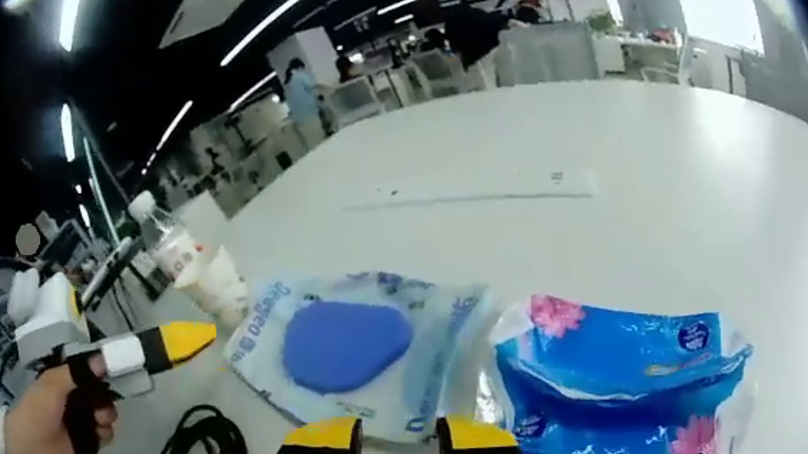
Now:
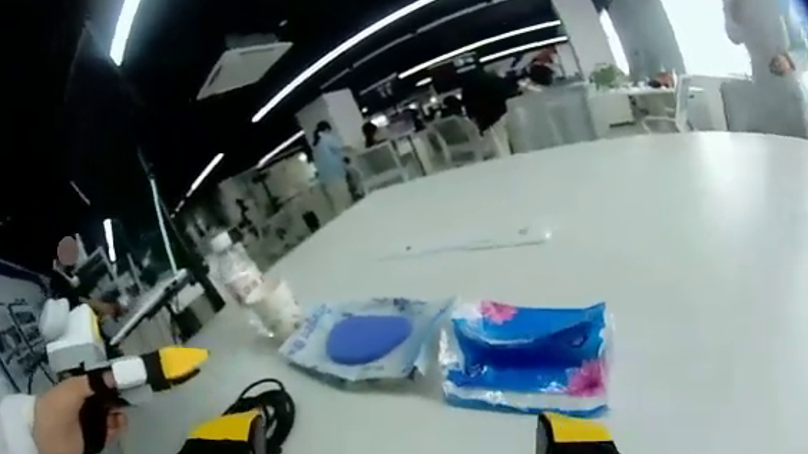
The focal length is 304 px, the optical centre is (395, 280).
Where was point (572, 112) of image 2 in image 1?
[567, 50]
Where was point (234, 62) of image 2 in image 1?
[197, 5]
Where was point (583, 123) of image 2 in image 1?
[584, 61]
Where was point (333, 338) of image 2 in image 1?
[292, 339]
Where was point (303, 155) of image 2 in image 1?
[275, 96]
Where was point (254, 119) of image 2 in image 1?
[222, 63]
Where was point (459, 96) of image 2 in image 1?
[442, 30]
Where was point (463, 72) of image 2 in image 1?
[448, 6]
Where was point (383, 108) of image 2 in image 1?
[359, 44]
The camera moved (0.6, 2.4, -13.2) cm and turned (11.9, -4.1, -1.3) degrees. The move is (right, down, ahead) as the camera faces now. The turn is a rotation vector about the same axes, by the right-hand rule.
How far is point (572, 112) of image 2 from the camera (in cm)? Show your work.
In image 1: (567, 50)
Lens distortion: too large to triangulate
Depth by eye ≈ 108.4 cm
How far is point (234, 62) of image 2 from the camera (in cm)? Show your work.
In image 1: (197, 5)
Lens distortion: too large to triangulate
Depth by eye ≈ 224.6 cm
